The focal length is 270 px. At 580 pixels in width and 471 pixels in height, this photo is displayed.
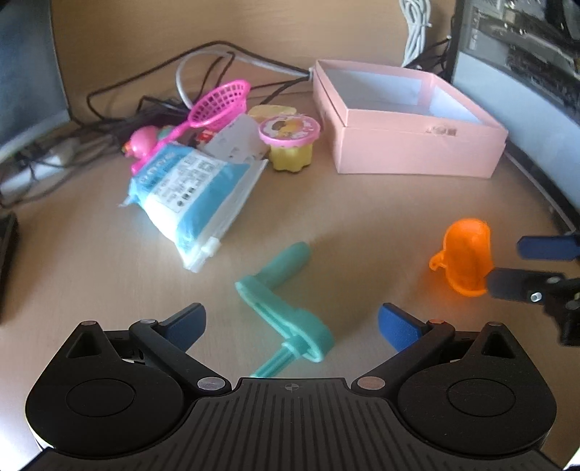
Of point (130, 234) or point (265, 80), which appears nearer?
point (130, 234)

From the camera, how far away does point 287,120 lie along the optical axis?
0.239m

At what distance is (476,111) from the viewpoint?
0.253 m

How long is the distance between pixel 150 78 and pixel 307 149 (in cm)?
27.8

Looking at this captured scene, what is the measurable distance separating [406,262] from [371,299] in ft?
0.141

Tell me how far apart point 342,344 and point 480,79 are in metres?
0.397

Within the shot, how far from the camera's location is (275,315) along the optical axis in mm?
139

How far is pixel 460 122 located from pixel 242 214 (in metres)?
0.222

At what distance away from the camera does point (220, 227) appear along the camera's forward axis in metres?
0.181

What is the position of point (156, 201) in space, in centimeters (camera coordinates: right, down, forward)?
(-9.5, -2.7, 17.3)

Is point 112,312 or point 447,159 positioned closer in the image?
point 112,312

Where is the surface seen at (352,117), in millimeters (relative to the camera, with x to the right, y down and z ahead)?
(50, -101, 206)

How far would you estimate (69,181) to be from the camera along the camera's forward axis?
266 mm

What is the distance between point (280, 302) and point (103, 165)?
11.94 inches

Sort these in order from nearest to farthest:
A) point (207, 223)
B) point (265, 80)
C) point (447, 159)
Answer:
point (207, 223) → point (447, 159) → point (265, 80)

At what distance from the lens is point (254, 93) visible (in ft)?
1.207

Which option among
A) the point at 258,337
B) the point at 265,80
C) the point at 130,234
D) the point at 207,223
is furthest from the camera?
the point at 265,80

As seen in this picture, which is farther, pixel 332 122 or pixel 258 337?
pixel 332 122

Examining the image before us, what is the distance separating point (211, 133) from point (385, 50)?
32.8cm

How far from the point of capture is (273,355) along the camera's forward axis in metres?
0.148

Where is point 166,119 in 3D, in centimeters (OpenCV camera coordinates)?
(-16.1, -15.5, 29.7)

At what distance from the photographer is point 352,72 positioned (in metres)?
0.333

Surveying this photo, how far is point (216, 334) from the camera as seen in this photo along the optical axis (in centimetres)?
15.6
